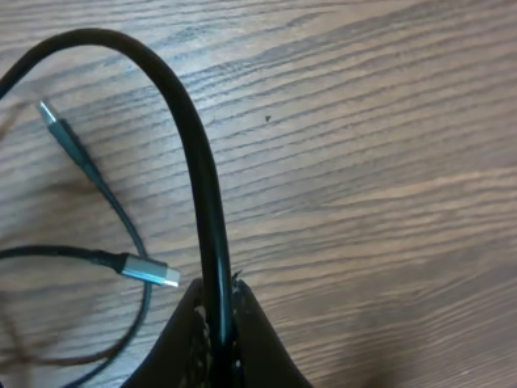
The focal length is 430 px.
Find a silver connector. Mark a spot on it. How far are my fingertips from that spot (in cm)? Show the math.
Where the fingertips would meet: at (223, 303), depth ≈ 9.5 cm
Silver connector: at (142, 269), depth ≈ 24.7 cm
Ahead = object depth - fingertip depth = 24.7 - 9.5 = 15.2 cm
Right of the fingertips ≈ -4.8 cm
Down from the fingertips ≈ 3.4 cm
Total distance = sqrt(ahead^2 + right^2 + down^2) = sqrt(15.2^2 + (-4.8)^2 + 3.4^2) = 16.3 cm
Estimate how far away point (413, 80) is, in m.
0.285
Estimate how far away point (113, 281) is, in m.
0.244
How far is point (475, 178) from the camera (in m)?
0.299
